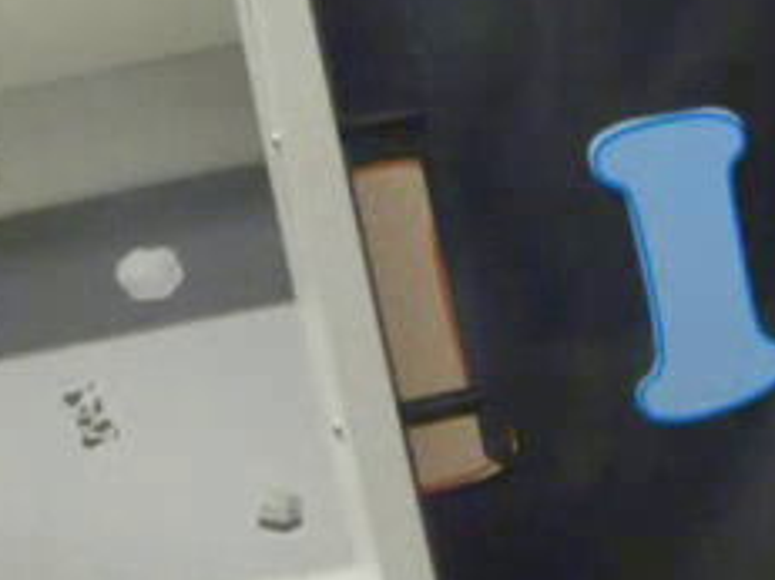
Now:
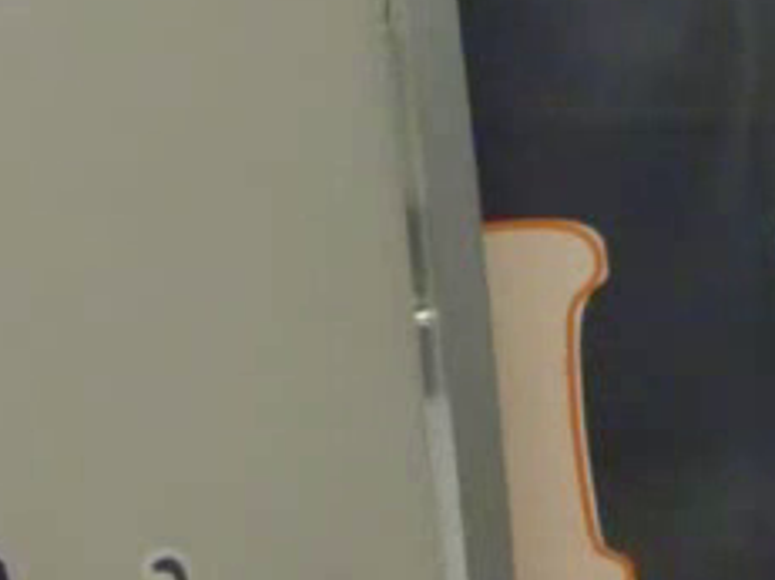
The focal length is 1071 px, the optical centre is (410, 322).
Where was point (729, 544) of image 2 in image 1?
[588, 410]
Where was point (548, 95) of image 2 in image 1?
[397, 71]
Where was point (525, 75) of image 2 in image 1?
[377, 58]
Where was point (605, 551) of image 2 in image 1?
[484, 422]
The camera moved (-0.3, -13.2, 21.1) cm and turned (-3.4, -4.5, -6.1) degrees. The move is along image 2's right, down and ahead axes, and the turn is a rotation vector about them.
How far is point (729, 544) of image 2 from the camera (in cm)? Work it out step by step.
In image 1: (588, 410)
Lens distortion: too large to triangulate
Depth by eye ≈ 75.0 cm
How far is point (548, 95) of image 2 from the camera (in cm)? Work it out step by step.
In image 1: (397, 71)
Lens distortion: too large to triangulate
Depth by eye ≈ 70.0 cm
